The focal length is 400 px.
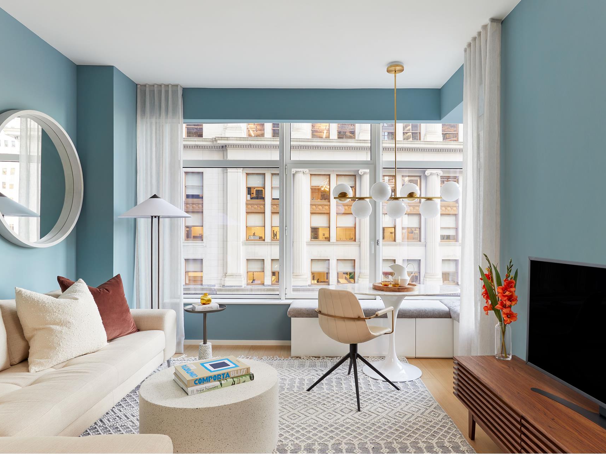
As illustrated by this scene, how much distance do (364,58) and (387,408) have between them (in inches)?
110

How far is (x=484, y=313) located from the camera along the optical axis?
2.80 meters

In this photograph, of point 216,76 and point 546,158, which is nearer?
point 546,158

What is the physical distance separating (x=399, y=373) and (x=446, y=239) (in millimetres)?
1756

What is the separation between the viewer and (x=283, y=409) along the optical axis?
2752 mm

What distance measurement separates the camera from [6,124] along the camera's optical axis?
2655 mm

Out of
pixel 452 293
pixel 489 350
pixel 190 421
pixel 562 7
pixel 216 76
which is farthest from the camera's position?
pixel 216 76

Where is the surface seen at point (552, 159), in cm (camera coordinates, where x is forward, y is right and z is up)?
(225, 138, 38)

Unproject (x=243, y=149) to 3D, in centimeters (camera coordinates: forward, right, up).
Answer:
(453, -68, 89)

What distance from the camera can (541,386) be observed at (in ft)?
6.45

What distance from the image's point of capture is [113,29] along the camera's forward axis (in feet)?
9.71

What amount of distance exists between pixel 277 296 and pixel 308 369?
114 cm

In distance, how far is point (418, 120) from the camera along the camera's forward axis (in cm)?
424

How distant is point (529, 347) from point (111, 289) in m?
2.83

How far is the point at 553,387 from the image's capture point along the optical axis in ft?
6.39

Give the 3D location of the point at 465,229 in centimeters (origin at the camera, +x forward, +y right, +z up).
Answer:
(318, 128, -2)

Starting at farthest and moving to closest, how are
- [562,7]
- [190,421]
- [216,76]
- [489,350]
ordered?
[216,76], [489,350], [562,7], [190,421]

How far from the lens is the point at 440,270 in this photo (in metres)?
4.48

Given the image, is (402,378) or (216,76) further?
(216,76)

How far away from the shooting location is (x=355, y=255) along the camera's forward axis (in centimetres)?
453

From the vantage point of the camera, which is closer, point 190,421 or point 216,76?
point 190,421

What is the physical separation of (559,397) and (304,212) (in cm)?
308

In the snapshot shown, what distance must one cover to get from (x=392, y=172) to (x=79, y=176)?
3.18m
